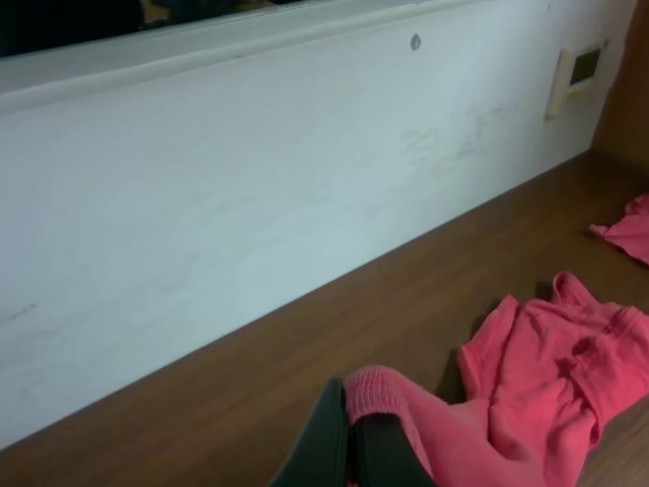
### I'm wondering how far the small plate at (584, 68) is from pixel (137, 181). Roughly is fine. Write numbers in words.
seventy-eight centimetres

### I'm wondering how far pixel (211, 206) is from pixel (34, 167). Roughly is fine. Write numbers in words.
seventeen centimetres

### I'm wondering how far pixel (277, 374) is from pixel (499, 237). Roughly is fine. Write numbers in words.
forty-four centimetres

